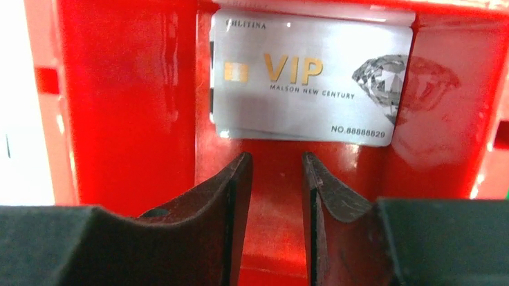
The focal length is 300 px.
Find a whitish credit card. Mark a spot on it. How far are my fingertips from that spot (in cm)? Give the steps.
Where the fingertips would meet: pixel (274, 158), depth ≈ 14.9 cm
Whitish credit card: pixel (308, 72), depth ≈ 13.7 cm
Forward = object depth - fingertip depth = 13.7 - 14.9 = -1.2 cm
Right of the fingertips ≈ 1.6 cm
Down from the fingertips ≈ -4.1 cm
Distance = √(forward² + right² + down²) = √((-1.2)² + 1.6² + (-4.1)²) = 4.6 cm
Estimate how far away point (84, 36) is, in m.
0.078
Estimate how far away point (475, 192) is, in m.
0.072
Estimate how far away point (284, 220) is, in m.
0.166
